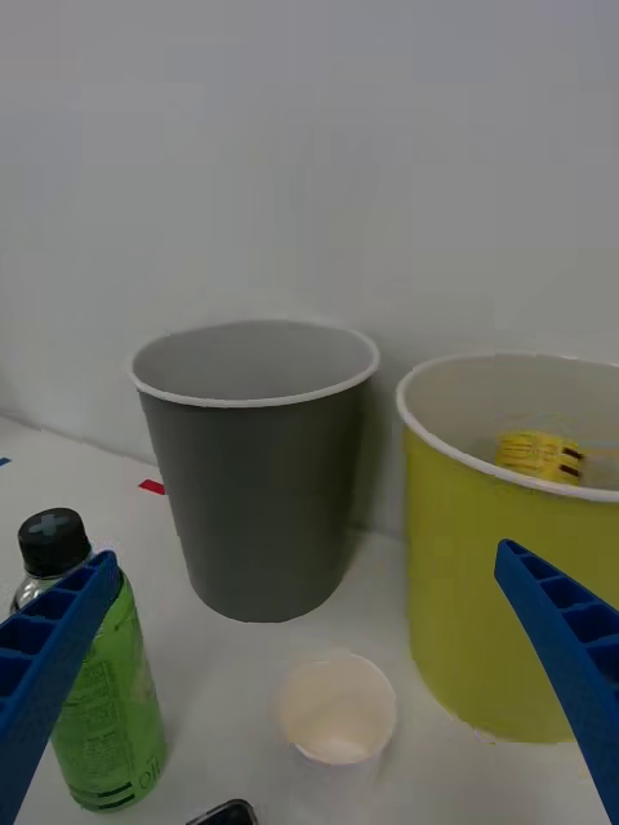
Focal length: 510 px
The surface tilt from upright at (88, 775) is 0 deg.
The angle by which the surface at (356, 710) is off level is 74 deg.
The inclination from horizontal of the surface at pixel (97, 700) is 89 deg.
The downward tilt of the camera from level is 26 deg.
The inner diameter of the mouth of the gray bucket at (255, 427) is 18.6 cm.
